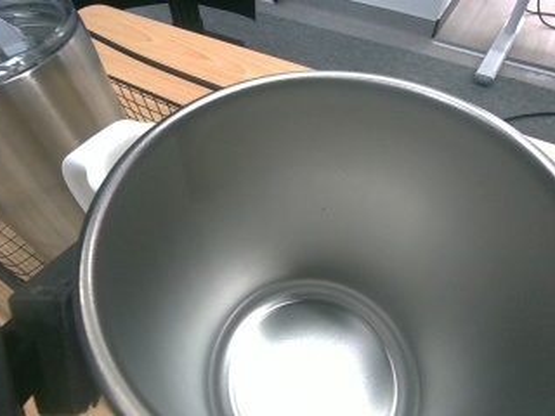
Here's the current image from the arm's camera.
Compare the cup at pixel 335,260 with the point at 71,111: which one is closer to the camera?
The closer one is the cup at pixel 335,260.

